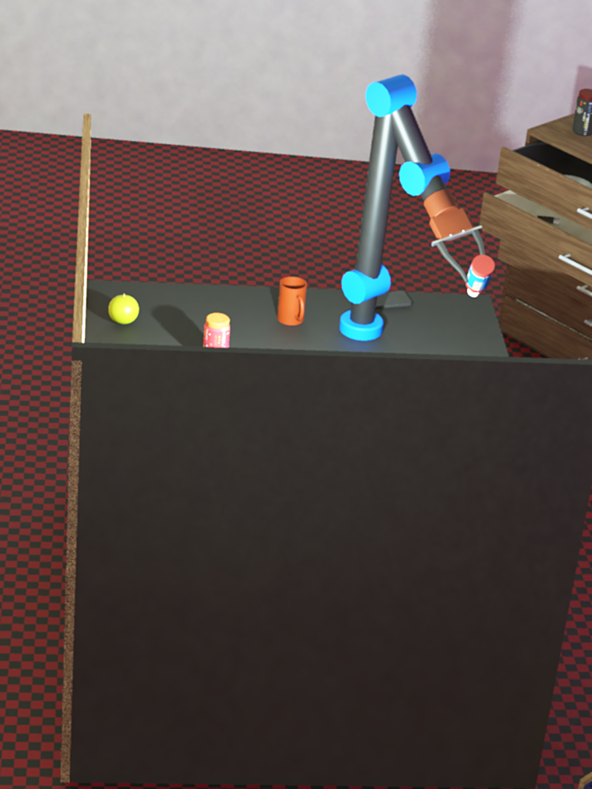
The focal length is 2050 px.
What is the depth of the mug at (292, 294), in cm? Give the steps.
True size ≈ 12.4 cm
Endpoints: (289, 324), (294, 277)
Size in pixels = √((294 - 289)² + (324 - 277)²) = 47 px
Depth = focal length × true size / size in pixels = 2050 × 12.4 / 47 = 540.9 cm
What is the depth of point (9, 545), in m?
5.45
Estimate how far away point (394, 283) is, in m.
6.89
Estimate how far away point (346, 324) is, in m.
5.21
